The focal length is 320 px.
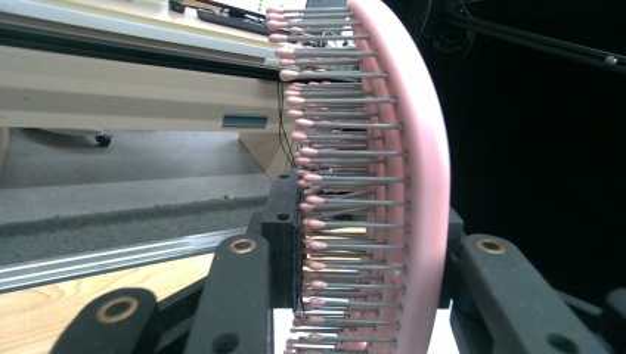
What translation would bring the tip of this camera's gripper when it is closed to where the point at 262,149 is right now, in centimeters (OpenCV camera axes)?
(-30.7, -16.6, 174.9)

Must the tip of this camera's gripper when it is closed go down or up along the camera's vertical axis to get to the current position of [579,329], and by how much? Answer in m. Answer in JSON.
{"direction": "down", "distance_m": 0.017}

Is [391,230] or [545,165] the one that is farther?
[545,165]

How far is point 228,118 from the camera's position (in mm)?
1405

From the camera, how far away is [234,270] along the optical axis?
0.218 feet

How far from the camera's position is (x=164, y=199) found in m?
1.427

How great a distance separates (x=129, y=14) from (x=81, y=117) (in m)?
0.396

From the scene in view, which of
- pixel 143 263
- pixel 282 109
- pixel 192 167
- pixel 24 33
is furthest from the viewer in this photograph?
pixel 192 167

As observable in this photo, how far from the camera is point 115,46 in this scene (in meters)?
0.780

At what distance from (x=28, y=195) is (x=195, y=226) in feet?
2.069

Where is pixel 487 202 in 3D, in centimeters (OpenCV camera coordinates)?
(66.9, 9.9, 122.3)

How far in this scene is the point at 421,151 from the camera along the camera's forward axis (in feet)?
0.238

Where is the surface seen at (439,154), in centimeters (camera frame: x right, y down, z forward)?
(2.8, -0.5, 7.2)

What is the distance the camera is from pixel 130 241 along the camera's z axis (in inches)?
46.95

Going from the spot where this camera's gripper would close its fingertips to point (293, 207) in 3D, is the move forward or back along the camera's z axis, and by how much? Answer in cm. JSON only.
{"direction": "back", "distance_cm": 2.6}

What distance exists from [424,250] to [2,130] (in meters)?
1.812

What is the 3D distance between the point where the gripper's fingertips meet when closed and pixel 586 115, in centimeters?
112.9

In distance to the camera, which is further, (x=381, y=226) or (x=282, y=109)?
(x=282, y=109)

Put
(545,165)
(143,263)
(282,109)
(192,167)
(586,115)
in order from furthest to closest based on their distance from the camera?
(192,167) > (282,109) > (143,263) > (545,165) > (586,115)

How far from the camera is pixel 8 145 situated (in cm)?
142.3

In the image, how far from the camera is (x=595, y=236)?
0.927 m

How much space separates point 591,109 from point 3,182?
6.692 feet

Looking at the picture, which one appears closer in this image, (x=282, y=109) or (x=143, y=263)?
(x=143, y=263)

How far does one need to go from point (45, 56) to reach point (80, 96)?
145 millimetres

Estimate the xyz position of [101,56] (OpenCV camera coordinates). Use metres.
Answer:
(-0.517, -0.294, 0.775)

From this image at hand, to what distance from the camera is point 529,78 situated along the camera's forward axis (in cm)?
105.2

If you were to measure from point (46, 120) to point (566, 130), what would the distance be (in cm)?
166.9
